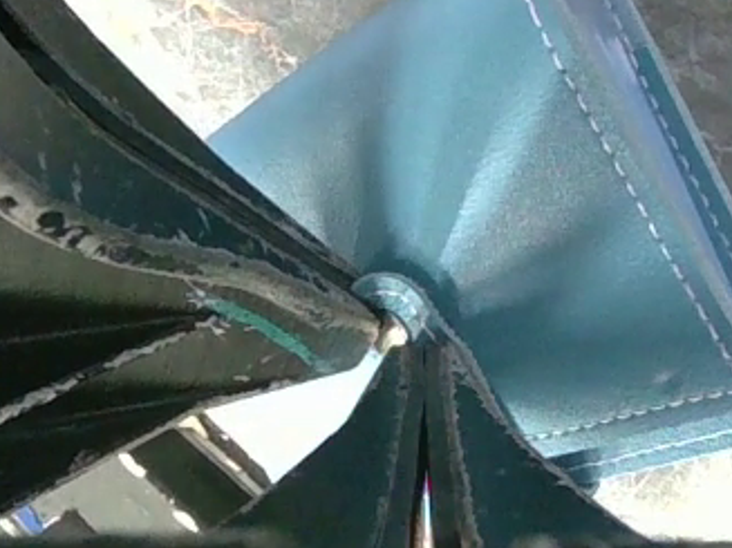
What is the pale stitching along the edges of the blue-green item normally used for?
It is used to hold layers of material together.
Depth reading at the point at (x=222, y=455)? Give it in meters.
It's 0.243 meters away.
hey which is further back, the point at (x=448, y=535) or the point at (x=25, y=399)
Probably the point at (x=25, y=399).
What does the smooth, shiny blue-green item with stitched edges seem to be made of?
Leather or imitation leather
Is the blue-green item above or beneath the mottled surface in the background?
Above the mottled surface
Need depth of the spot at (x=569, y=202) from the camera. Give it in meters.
The camera is 0.126 meters from the spot at (x=569, y=202).
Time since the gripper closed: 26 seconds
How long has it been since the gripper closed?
It has been 26 seconds since the gripper closed.
